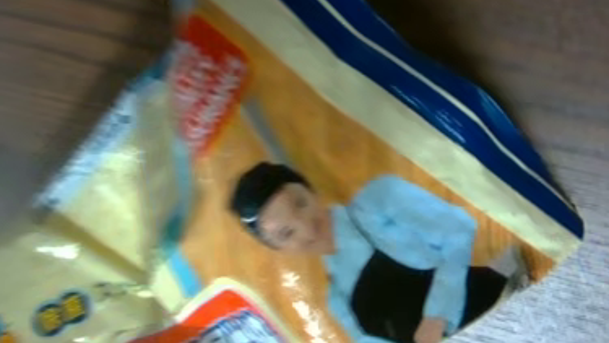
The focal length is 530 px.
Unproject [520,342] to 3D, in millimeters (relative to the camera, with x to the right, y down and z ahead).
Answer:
(75, 60, 192)

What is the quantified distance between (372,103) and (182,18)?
0.145 ft

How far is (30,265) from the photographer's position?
16.5 centimetres

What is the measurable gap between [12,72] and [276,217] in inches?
4.83

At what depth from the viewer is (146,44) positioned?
165mm

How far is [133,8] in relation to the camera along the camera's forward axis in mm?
162

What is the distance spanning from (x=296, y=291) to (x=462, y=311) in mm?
48

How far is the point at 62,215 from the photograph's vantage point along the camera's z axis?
17.6 cm

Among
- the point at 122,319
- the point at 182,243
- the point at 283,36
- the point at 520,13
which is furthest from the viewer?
the point at 122,319

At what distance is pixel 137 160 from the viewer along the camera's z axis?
0.526ft

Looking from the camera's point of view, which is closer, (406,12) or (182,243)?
(182,243)

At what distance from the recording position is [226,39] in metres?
0.101

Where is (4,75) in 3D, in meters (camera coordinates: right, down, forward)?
(-0.105, -0.034, 0.175)

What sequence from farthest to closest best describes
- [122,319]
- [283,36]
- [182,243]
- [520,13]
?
1. [122,319]
2. [520,13]
3. [182,243]
4. [283,36]

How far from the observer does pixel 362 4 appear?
120 mm

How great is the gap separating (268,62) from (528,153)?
0.289ft

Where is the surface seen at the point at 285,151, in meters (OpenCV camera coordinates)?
(-0.004, -0.004, 0.111)

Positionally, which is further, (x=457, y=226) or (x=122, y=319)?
(x=122, y=319)

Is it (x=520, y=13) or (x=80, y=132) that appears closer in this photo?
(x=520, y=13)

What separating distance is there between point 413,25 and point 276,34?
0.207 ft

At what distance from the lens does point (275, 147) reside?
110mm

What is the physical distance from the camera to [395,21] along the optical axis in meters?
0.156

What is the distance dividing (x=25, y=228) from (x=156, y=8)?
0.288 feet
